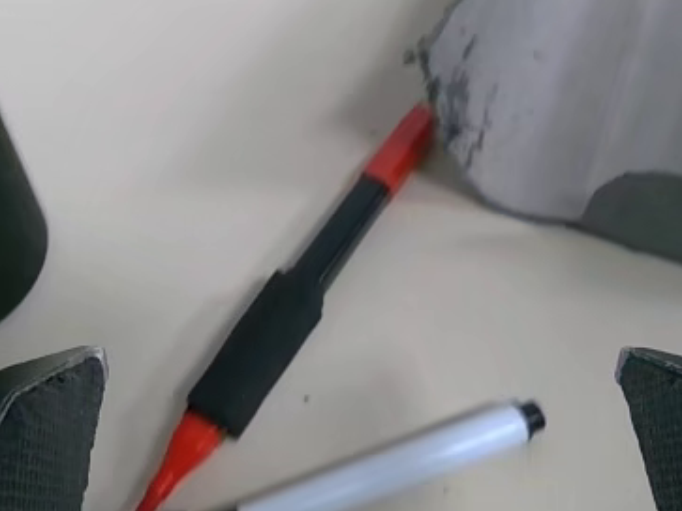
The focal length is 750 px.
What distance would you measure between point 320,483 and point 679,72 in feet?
0.532

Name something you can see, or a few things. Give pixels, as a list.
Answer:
- glasses case (669, 77)

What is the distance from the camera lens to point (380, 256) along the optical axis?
0.187m

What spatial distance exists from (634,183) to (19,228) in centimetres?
14.6

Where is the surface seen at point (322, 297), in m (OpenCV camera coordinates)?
(-0.004, 0.010, 0.174)

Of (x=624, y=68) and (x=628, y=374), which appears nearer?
(x=628, y=374)

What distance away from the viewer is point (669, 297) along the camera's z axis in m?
0.183

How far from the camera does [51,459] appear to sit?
0.257 ft

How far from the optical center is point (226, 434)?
0.518ft

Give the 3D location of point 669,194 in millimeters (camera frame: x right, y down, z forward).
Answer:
(77, -14, 179)

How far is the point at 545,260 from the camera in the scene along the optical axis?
0.189m

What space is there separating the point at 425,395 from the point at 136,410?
0.213ft

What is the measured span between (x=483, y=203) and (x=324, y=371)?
6.5 centimetres

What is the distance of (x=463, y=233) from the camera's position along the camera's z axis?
192 mm

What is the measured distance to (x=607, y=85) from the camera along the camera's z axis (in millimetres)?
225

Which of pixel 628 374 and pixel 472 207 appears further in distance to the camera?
pixel 472 207

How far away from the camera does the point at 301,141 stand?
8.22 inches

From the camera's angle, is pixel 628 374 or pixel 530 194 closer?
pixel 628 374
